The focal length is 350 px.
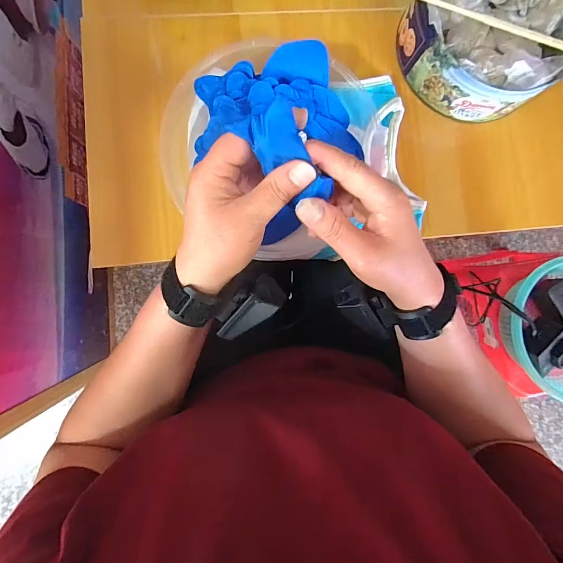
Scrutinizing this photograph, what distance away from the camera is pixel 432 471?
0.761 ft

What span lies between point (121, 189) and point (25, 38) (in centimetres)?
38.6

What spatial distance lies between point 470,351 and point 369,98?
0.293 m

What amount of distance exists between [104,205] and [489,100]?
436 mm

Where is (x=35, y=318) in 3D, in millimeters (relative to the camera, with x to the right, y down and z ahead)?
(-377, 54, 549)

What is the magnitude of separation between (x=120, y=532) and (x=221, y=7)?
1.681 feet

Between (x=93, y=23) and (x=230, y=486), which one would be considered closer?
(x=230, y=486)

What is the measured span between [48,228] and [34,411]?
0.283 metres

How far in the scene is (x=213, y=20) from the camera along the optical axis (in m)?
0.402

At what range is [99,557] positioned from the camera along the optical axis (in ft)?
0.664

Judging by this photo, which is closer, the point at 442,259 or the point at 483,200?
the point at 483,200

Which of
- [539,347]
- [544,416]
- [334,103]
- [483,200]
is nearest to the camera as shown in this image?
[334,103]

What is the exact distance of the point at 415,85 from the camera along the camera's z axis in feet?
1.344

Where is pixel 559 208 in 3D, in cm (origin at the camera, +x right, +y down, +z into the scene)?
(34.2, -9.2, 43.1)

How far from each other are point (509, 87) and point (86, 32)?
18.74 inches

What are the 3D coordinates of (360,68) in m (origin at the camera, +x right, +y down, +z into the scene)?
(0.096, -0.260, 0.408)

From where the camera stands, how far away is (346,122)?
386 millimetres

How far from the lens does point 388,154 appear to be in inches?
16.08

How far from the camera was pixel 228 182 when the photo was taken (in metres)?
0.242

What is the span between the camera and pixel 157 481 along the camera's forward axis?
9.32 inches

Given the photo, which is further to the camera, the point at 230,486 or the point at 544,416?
the point at 544,416

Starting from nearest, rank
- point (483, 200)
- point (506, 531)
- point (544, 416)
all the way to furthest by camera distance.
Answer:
point (506, 531) → point (483, 200) → point (544, 416)

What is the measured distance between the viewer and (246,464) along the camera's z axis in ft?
0.795
